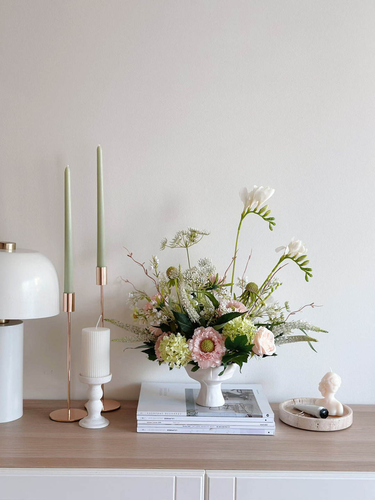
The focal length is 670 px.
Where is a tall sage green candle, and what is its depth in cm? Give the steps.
Pixel: (68, 235)
Opposite edges: (68, 166), (68, 292)
Size in the image = 292 − 166 = 126 px
Real size ≈ 27.1 cm
Depth = focal length × real size ÷ size in the image = 670 × 27.1 ÷ 126 = 144.1 cm
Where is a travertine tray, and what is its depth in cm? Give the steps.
Pixel: (310, 420)
Opposite edges: (279, 411), (351, 423)
Size in the image = √((351 − 279)² + (423 − 411)²) = 73 px
Real size ≈ 15.3 cm
Depth = focal length × real size ÷ size in the image = 670 × 15.3 ÷ 73 = 140.4 cm
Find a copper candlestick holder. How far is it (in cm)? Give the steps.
Pixel: (102, 282)
Opposite edges: (100, 268), (109, 411)
Size in the image = √((109 − 100)² + (411 − 268)²) = 143 px
Real size ≈ 31.7 cm
Depth = focal length × real size ÷ size in the image = 670 × 31.7 ÷ 143 = 148.5 cm
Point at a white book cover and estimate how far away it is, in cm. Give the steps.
Pixel: (209, 426)
Opposite edges: (138, 425), (274, 426)
Size in the image = √((274 − 138)² + (426 − 425)²) = 136 px
Real size ≈ 27.7 cm
Depth = focal length × real size ÷ size in the image = 670 × 27.7 ÷ 136 = 136.5 cm
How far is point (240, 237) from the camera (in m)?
1.572
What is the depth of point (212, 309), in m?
1.403
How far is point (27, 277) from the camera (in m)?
1.369
